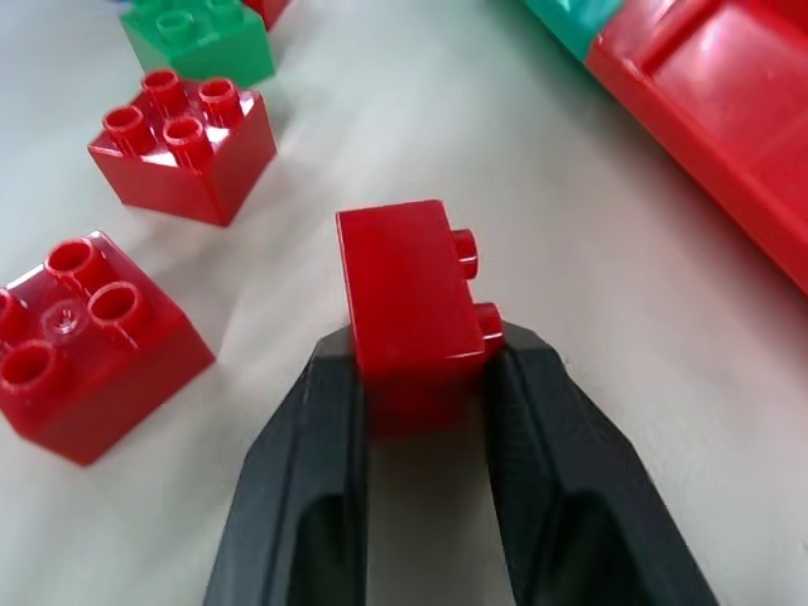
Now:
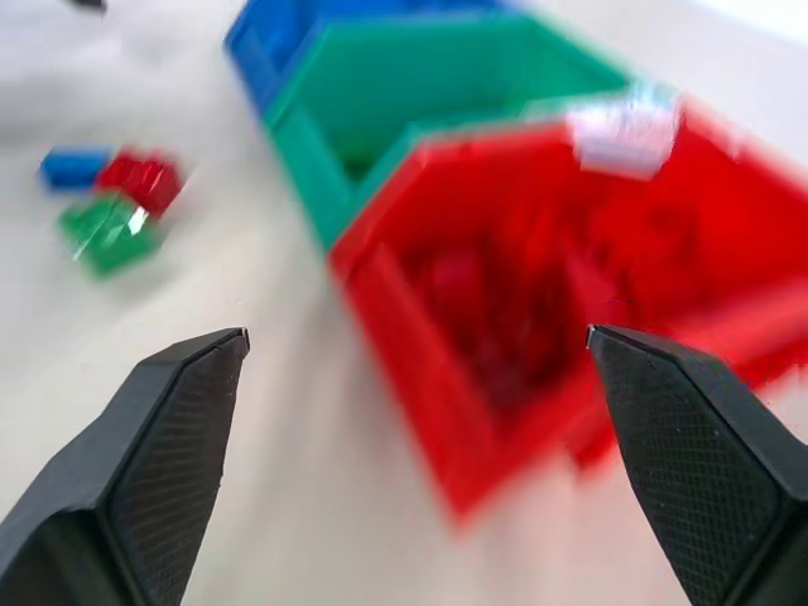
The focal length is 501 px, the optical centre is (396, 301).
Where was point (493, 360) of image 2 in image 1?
out of view
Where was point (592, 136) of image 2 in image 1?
out of view
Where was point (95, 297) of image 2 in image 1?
hidden
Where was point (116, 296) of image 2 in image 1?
hidden
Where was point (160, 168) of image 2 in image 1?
out of view
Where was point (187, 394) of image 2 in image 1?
on the gripper
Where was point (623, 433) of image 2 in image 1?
on the gripper
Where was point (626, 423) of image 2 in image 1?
on the gripper
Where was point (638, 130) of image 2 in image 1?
out of view
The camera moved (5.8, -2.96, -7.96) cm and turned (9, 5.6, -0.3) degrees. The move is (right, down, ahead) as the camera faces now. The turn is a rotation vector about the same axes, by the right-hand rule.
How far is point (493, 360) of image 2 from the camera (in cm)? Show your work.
Match in image 1: out of view, so can't triangulate
Estimated depth ≈ 20.1 cm
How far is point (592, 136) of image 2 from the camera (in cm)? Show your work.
Match in image 1: out of view, so can't triangulate
Estimated depth ≈ 21.3 cm
